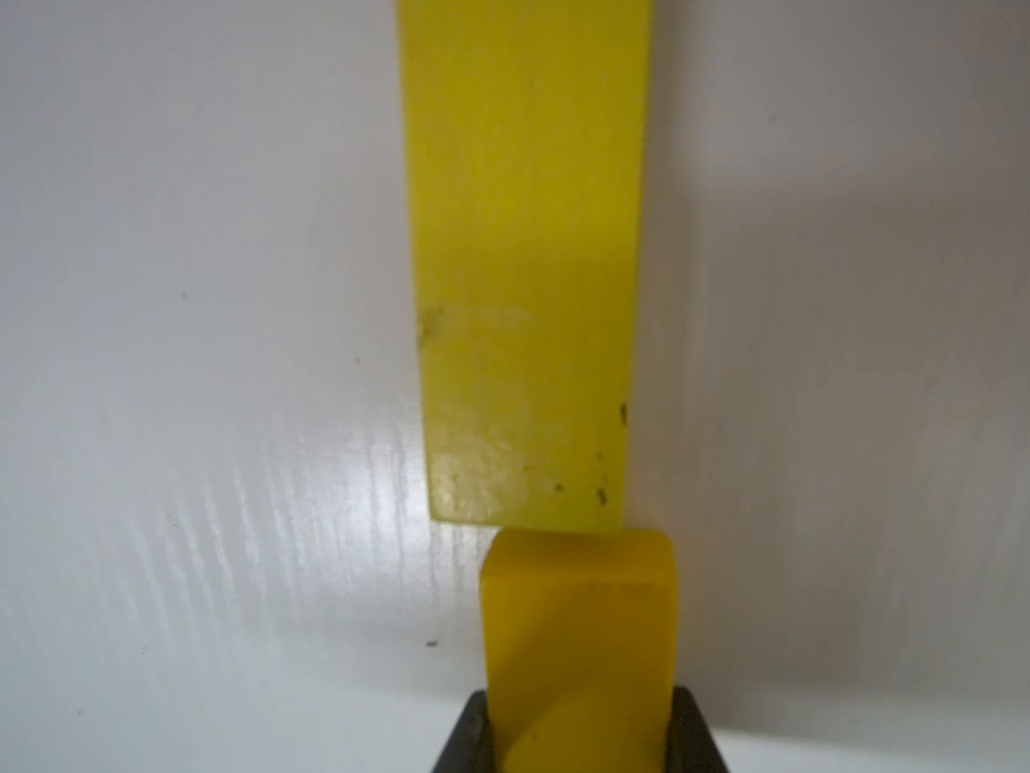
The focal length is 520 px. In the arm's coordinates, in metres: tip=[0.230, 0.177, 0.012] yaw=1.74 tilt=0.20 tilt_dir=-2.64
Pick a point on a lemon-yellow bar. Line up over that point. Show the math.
Lemon-yellow bar: pixel (526, 258)
Going straight down, the gripper lands at: (576, 724)
Error right in the picture: about -0.007 m
Error up in the picture: about 0.076 m
Picture right, in the arm's axes = (cos(yaw), sin(yaw)) = (cos(1.74), sin(1.74)) = (-0.168, 0.986)
Picture up, in the arm's axes = (-sin(yaw), cos(yaw)) = (-0.986, -0.168)
Move = error right * picture right + error up * picture up = -0.007 * (-0.168, 0.986) + 0.076 * (-0.986, -0.168) = (-0.074, -0.020) m
Goal = tip + move = (0.230, 0.177) + (-0.074, -0.020) = (0.156, 0.157) m
Distance to move = sqrt((-0.074)^2 + (-0.020)^2) = 0.077 m
Lined up before moving (within 0.02 m)? 0.077 >= 0.02, so no
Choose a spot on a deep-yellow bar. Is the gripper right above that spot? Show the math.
Deep-yellow bar: pixel (577, 617)
Going straight down, the gripper lands at: (576, 724)
Error right in the picture: about 0.001 m
Error up in the picture: about 0.028 m
Picture right, in the arm's axes = (cos(yaw), sin(yaw)) = (cos(1.74), sin(1.74)) = (-0.168, 0.986)
Picture up, in the arm's axes = (-sin(yaw), cos(yaw)) = (-0.986, -0.168)
Move = error right * picture right + error up * picture up = 0.001 * (-0.168, 0.986) + 0.028 * (-0.986, -0.168) = (-0.028, -0.004) m
Goal = tip + move = (0.230, 0.177) + (-0.028, -0.004) = (0.202, 0.173) m
Distance to move = sqrt((-0.028)^2 + (-0.004)^2) = 0.028 m
Lined up (within 0.02 m)? 0.028 >= 0.02, so no
